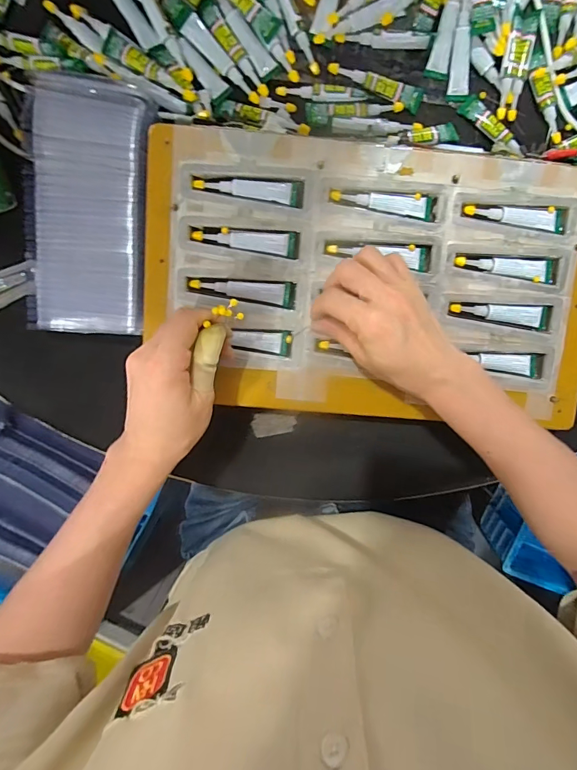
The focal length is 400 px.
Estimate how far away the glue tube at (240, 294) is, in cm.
34.1
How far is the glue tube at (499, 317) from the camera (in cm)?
35.3
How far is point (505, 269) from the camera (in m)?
0.343
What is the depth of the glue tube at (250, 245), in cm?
33.6
